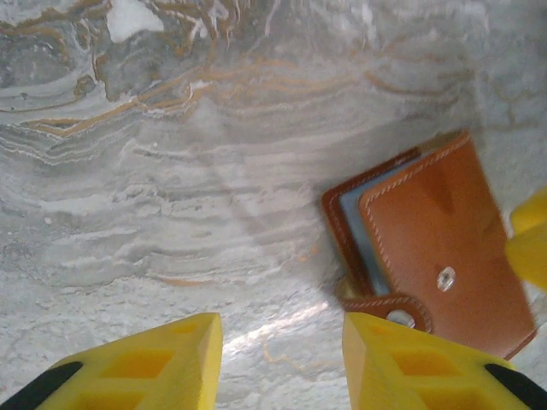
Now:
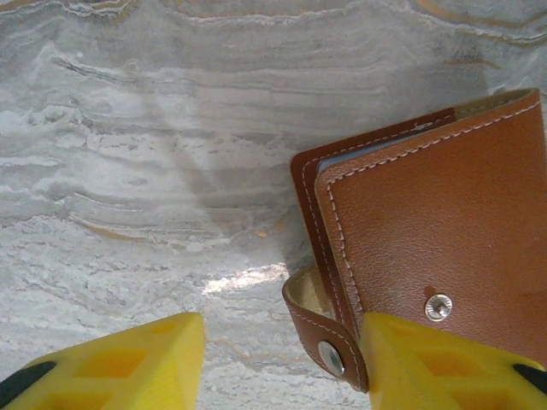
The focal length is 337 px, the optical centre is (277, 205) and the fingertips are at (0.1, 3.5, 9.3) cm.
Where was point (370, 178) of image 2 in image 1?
[388, 197]
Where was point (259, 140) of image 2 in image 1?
[292, 188]
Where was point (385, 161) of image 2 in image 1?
[394, 185]
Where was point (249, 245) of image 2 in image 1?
[294, 270]
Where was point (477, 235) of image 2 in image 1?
[456, 226]
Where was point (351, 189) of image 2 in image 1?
[380, 204]
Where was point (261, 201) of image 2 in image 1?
[300, 232]
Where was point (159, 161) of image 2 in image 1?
[219, 215]
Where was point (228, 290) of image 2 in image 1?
[282, 312]
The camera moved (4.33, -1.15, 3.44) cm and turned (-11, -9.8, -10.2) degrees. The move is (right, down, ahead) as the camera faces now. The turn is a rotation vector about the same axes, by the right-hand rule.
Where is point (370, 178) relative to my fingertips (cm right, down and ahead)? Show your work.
Same point in image 1: (388, 197)
Lens distortion: small
Without the rotation = (388, 197) rotated by (11, 9.8, 10.2) degrees = (465, 156)
Parallax in x = 465 - 370 = 95 px
Pixels from centre = 465 - 277 = 188 px
Depth = (focal length × move right - pixels from centre × move ahead) / parallax = (337 × 4.33 - 188 × 3.44) / 95 = (1459.21 - 646.72) / 95 = 812.49 / 95 = 8.6 cm
Right of the camera = (x - centre x) × depth / focal length = (370 - 277) × 8.6 / 337 = 2.4 cm
Down from the camera = (y - centre y) × depth / focal length = (178 - 205) × 8.6 / 337 = -0.7 cm
From the fingertips = (right, down, depth) - fingertips = (2.4, -0.7, 8.6) - (0.1, 3.5, 9.3) = (2.3, -4.2, -0.7) cm
If I closed now, would that point be between the fingertips? no
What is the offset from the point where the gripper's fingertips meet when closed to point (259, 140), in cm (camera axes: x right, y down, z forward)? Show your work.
Same point in image 1: (292, 188)
Lens distortion: small
Without the rotation = (292, 188) rotated by (11, 9.8, 10.2) degrees = (361, 129)
Parallax in x = 361 - 259 = 102 px
Pixels from centre = 361 - 277 = 84 px
Depth = (focal length × move right - pixels from centre × move ahead) / parallax = (337 × 4.33 - 84 × 3.44) / 102 = (1459.21 - 288.96) / 102 = 1170.25 / 102 = 11.5 cm
Right of the camera = (x - centre x) × depth / focal length = (259 - 277) × 11.5 / 337 = -0.6 cm
Down from the camera = (y - centre y) × depth / focal length = (140 - 205) × 11.5 / 337 = -2.2 cm
From the fingertips = (right, down, depth) - fingertips = (-0.6, -2.2, 11.5) - (0.1, 3.5, 9.3) = (-0.7, -5.7, 2.2) cm
If I closed now, would that point be between the fingertips? no
